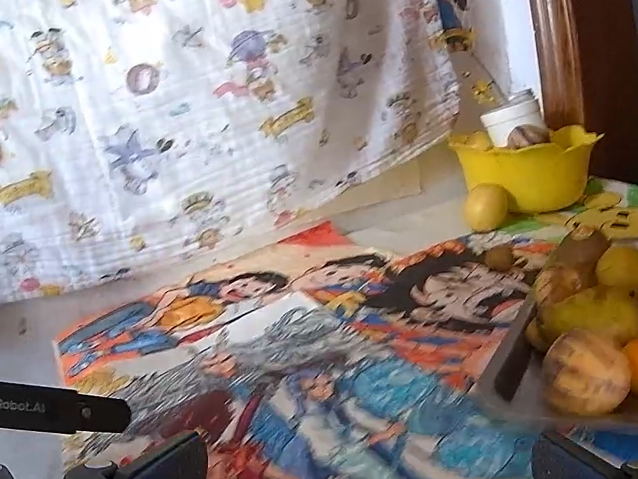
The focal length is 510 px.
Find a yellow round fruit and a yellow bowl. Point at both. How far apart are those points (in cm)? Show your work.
Yellow round fruit: at (486, 207), depth ≈ 58.5 cm
Yellow bowl: at (525, 173), depth ≈ 58.1 cm
Gap in the image plane ≈ 6.7 cm
Depth gap = 58.5 − 58.1 = 0.4 cm
Total distance = √(gap in the image plane² + depth gap²) = √(6.7² + 0.4²) = 6.7 cm
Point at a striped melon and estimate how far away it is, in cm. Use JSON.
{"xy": [586, 373], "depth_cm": 24.9}
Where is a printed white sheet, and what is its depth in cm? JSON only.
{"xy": [128, 52], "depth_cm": 42.4}
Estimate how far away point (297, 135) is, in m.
0.552
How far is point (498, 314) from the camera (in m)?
0.412
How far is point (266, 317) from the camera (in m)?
0.456
